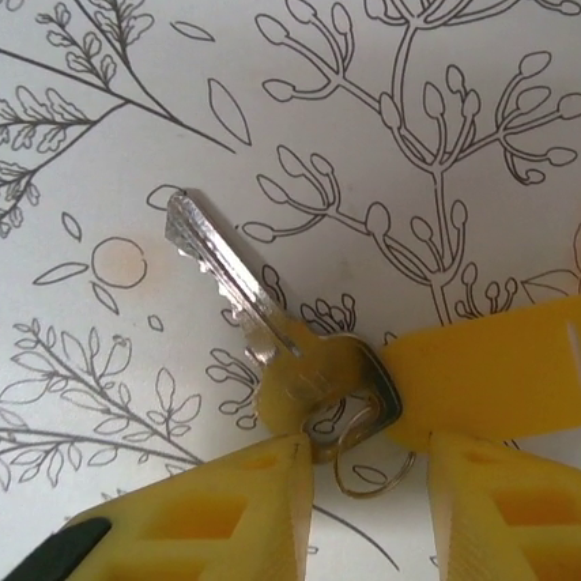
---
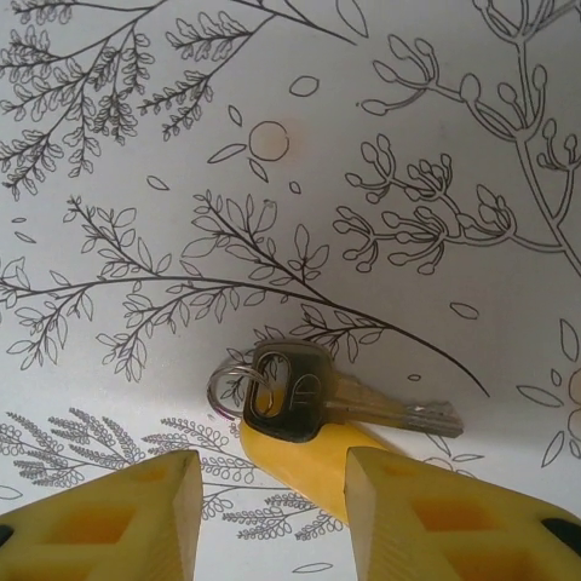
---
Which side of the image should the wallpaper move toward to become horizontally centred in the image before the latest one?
Left.

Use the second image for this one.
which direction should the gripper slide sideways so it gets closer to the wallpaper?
Left.

